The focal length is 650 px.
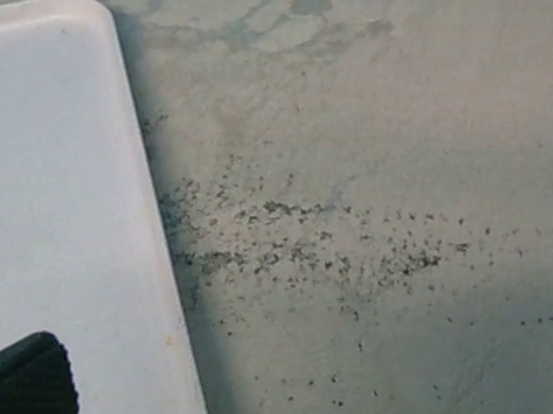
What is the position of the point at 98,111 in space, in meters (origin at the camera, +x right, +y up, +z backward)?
(-0.085, 0.047, -0.325)

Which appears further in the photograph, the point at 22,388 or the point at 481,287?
the point at 481,287

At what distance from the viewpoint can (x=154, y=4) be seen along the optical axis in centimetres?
38.5

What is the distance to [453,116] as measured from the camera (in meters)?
0.306

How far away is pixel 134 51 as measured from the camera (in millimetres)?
357

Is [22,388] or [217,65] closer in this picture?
[22,388]

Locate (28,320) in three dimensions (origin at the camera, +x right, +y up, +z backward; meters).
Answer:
(-0.089, -0.041, -0.256)

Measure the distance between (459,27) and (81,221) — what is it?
22.2 centimetres

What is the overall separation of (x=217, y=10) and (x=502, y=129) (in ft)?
0.593

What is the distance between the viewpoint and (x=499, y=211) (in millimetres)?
268

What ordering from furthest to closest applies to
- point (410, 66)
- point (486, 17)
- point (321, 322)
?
point (486, 17), point (410, 66), point (321, 322)

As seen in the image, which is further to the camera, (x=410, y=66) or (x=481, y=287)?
(x=410, y=66)

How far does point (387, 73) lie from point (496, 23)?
0.079m

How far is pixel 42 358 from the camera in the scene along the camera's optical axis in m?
0.096

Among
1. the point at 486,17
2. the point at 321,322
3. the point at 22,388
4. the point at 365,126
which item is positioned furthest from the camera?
the point at 486,17

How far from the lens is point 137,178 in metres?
0.293

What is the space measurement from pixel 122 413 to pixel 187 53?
0.636 ft

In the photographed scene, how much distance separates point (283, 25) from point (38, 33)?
5.23 inches

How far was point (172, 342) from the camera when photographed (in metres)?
0.243

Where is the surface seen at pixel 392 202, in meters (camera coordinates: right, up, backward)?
(0.050, 0.002, -0.278)

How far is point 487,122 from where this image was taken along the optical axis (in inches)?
11.89

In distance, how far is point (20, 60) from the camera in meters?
0.354

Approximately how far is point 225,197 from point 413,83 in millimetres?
115
